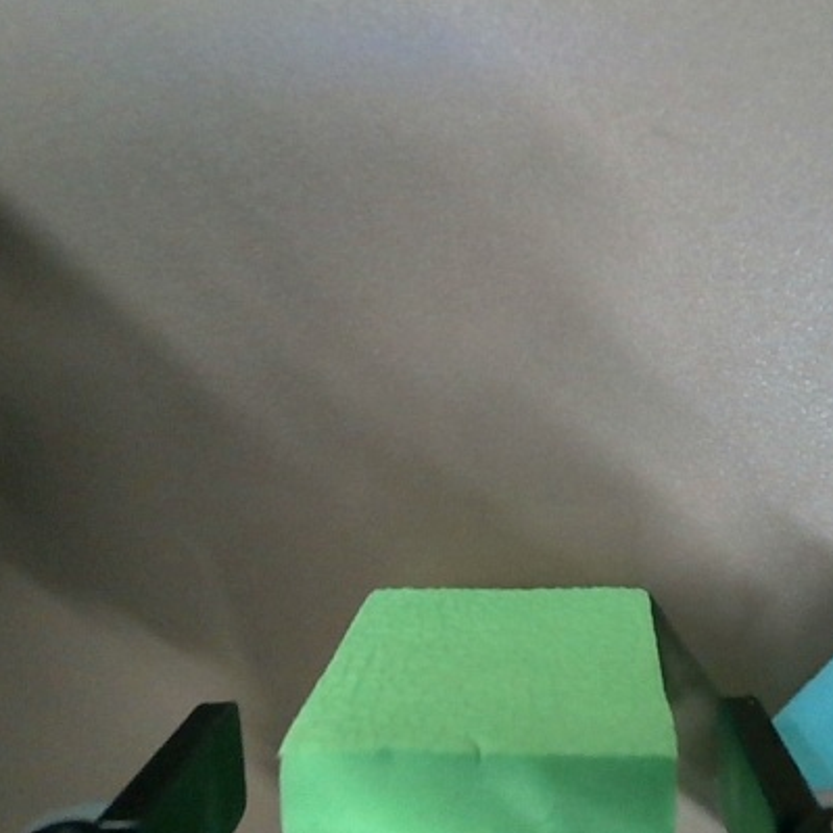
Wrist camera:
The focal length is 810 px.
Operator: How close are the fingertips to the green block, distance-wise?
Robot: 4.7 cm.
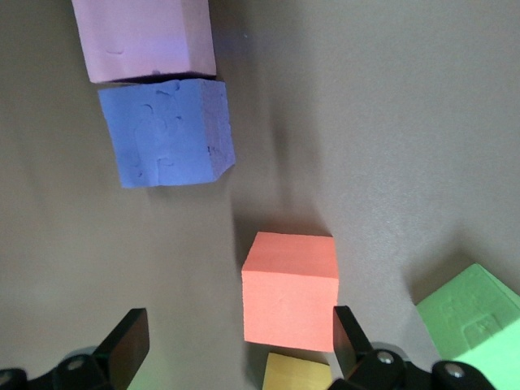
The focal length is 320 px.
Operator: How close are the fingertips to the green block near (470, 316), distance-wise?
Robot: 16.0 cm.
